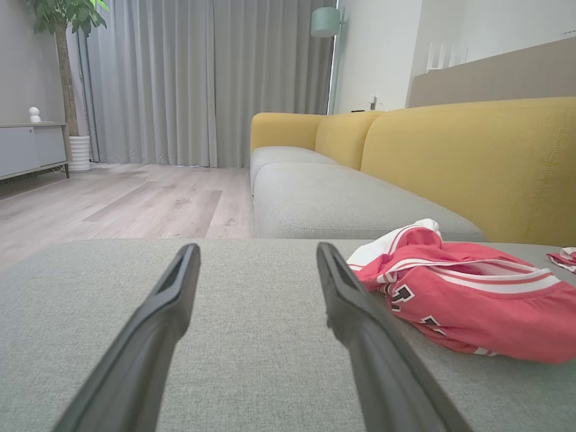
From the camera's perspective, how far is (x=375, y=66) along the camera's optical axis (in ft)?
7.989

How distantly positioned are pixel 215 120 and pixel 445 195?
3155 millimetres

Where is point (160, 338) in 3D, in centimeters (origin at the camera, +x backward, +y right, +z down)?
(-6.4, -2.9, 2.9)

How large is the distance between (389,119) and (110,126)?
10.991 feet

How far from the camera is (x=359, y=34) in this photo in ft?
9.253

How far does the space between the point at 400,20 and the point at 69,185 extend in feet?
9.164

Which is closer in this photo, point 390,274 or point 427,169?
point 390,274

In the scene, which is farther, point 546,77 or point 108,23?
point 108,23

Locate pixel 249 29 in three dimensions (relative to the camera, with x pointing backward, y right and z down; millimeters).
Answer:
(-3419, -443, -2159)

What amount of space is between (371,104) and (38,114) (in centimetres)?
287.9

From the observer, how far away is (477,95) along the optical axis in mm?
1369

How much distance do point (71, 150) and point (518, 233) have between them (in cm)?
341.9

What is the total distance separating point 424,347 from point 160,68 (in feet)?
12.997

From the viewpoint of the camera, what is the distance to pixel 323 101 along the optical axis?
12.346ft

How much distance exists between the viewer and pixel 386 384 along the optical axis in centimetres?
6.3

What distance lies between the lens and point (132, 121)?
347.3 centimetres

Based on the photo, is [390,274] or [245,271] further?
[245,271]

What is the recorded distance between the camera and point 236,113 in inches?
143.39

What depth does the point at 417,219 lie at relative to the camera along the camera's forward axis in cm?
79.4

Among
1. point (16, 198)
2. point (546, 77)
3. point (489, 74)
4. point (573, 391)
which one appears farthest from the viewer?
point (16, 198)

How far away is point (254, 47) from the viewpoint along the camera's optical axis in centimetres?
347.6

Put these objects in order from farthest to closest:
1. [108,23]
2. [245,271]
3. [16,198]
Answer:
1. [108,23]
2. [16,198]
3. [245,271]

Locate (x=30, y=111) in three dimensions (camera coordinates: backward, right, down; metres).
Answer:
(-2.317, -2.246, -0.927)
